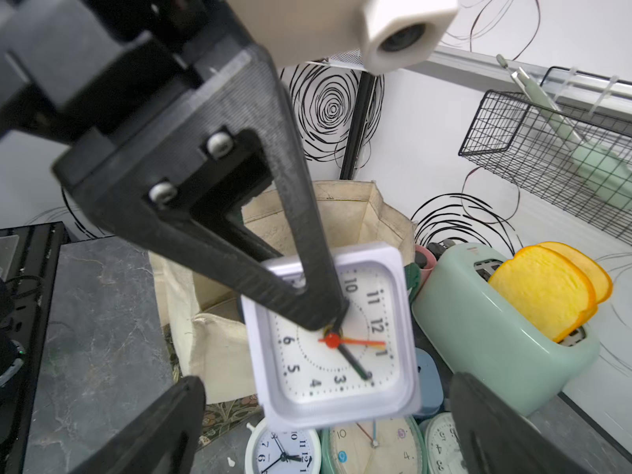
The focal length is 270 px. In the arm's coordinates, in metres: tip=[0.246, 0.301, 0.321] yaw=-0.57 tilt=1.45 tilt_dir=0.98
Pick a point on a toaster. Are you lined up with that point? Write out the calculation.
Toaster: at (501, 328)
Where the gripper would land, going straight down: (326, 394)
Offset right in the image ~ 0.273 m
Offset up in the image ~ 0.191 m
Image right, in the arm's axes = (cos(yaw), sin(yaw)) = (cos(-0.57), sin(-0.57)) = (0.842, -0.540)
Image up, in the arm's axes = (-sin(yaw), cos(yaw)) = (0.540, 0.842)
Move = offset right * image right + offset up * image up = 0.273 * (0.842, -0.540) + 0.191 * (0.540, 0.842) = (0.333, 0.013) m
New position = tip + move = (0.246, 0.301) + (0.333, 0.013) = (0.579, 0.314) m
Distance to move = sqrt(0.333**2 + 0.013**2) = 0.333 m
Lined up (within 0.02 m)? 0.333 >= 0.02, so no
